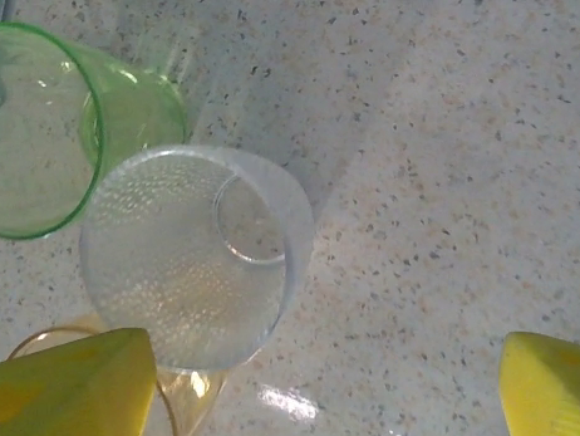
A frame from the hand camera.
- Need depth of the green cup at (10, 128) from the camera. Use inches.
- about 7.8 in
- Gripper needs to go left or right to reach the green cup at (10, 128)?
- left
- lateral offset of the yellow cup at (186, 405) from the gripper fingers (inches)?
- 2.0 in to the left
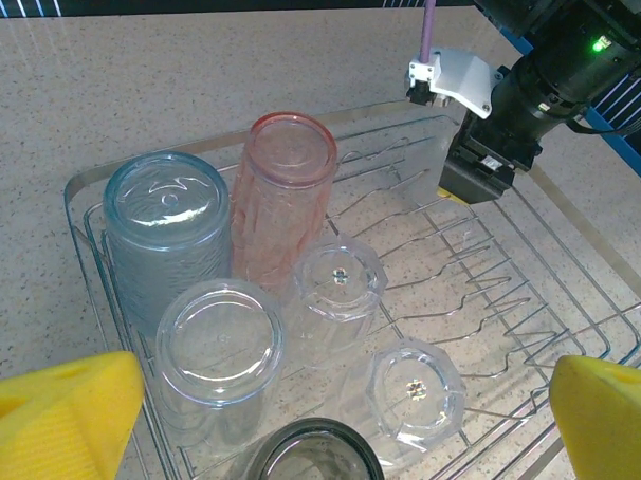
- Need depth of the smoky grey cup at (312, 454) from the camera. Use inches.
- about 6.9 in
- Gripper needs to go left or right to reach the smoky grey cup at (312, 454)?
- left
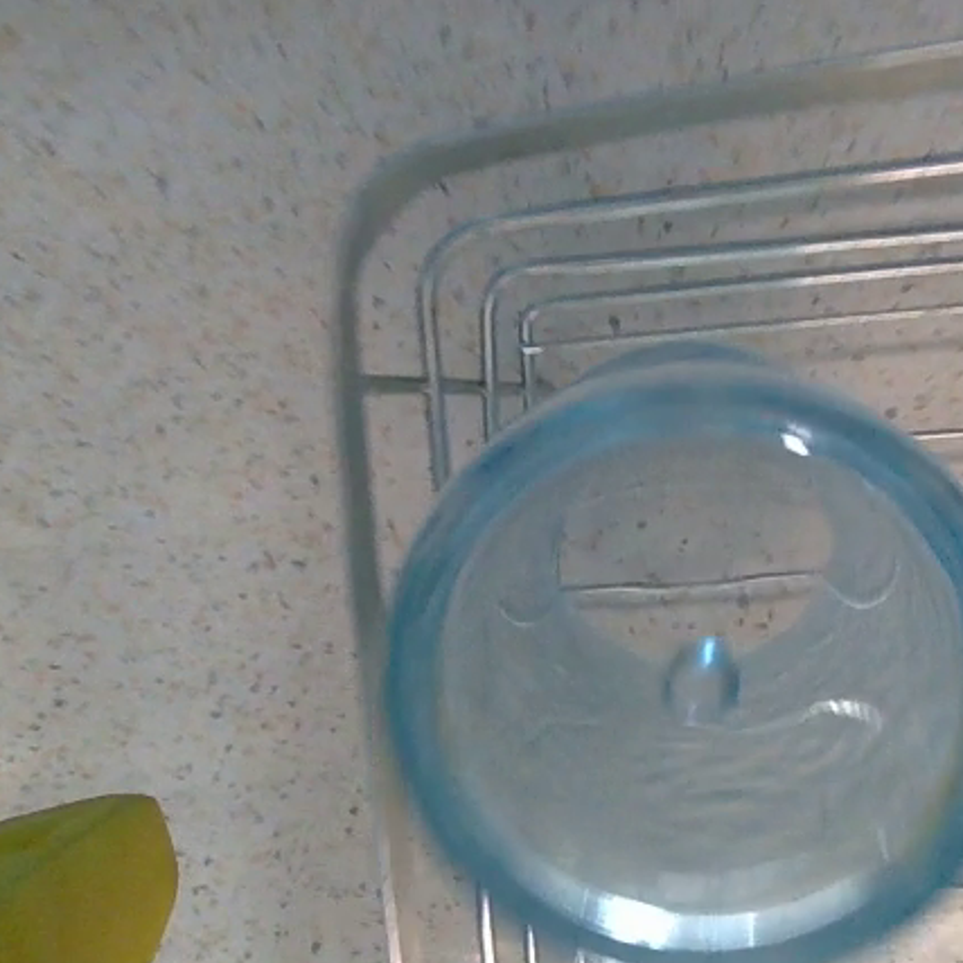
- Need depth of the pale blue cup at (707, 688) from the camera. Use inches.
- about 9.8 in
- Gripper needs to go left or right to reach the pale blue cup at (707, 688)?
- right
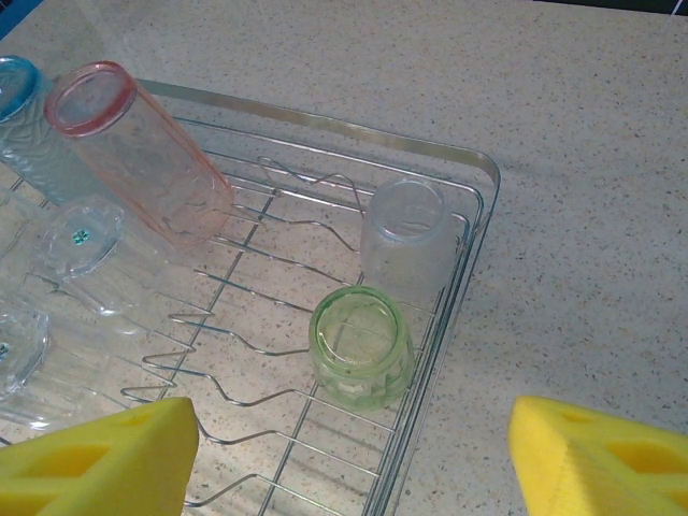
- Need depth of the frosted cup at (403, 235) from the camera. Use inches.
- about 10.1 in
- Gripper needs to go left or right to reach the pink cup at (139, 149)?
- left
